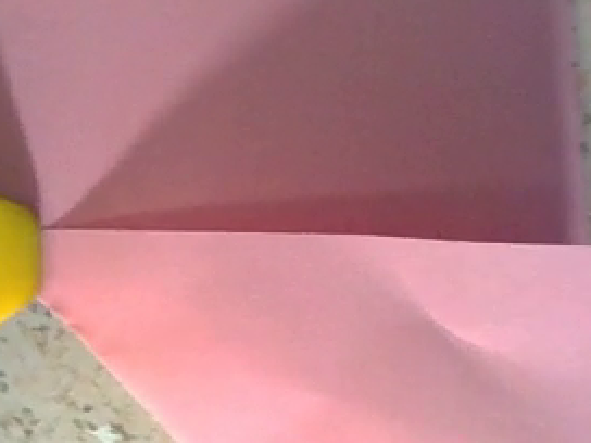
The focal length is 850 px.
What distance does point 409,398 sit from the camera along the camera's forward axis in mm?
146

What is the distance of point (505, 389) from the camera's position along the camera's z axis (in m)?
0.140

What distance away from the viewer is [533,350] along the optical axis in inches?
5.43

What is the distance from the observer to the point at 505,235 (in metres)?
0.146

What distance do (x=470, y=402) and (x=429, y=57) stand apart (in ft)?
0.195

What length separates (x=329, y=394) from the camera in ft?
0.497

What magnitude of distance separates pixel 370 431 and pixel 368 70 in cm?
6.4

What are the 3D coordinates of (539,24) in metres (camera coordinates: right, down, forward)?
(0.040, -0.033, 0.145)

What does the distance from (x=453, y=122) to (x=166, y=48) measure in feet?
0.211

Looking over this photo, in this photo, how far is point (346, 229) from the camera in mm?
157

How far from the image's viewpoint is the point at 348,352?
14.9 cm

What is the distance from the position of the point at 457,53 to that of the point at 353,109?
0.021 meters

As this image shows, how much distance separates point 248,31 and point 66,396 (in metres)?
0.091

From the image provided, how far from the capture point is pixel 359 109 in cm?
15.9

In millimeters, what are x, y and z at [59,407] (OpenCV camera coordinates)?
(-54, 43, 192)

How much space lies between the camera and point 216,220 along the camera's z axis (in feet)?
0.553

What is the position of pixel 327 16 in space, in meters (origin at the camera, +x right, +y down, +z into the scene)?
(0.006, -0.039, 0.163)

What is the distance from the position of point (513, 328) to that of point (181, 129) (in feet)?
0.253
